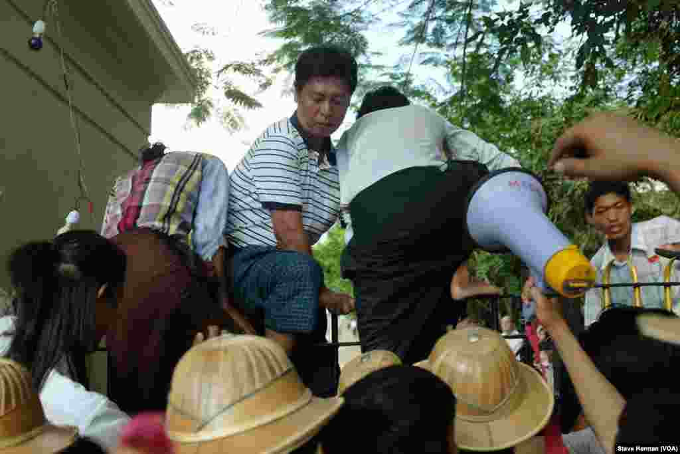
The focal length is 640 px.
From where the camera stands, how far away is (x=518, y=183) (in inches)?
82.0

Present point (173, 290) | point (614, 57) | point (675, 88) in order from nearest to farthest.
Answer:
point (173, 290) → point (675, 88) → point (614, 57)

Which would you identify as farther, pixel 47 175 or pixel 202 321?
pixel 47 175

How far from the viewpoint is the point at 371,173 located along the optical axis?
98.9 inches

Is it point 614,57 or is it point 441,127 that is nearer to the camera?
point 441,127

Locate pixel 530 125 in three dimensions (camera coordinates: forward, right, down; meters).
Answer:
(11.79, 3.51, -1.88)

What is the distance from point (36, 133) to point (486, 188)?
3.17 m

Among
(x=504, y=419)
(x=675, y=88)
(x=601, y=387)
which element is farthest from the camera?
(x=675, y=88)

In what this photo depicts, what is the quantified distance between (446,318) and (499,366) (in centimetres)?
78

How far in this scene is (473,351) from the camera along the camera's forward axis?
176cm

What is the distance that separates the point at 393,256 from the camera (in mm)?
2412

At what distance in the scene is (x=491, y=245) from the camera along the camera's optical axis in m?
2.16

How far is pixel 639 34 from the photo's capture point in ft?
16.2

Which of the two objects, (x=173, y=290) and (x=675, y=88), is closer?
(x=173, y=290)

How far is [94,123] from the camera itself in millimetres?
5152

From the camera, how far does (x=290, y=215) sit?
2.52 meters

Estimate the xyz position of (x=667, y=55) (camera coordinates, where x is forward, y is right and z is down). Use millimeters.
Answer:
(5004, 2570, -1343)

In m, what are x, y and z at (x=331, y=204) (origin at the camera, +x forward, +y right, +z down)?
(2.80, -0.04, -0.10)

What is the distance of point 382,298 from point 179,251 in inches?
30.6

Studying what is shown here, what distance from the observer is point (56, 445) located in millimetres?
1422

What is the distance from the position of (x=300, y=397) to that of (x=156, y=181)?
1.41 metres

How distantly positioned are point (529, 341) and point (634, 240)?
1.60 metres

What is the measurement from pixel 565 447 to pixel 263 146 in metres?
1.60
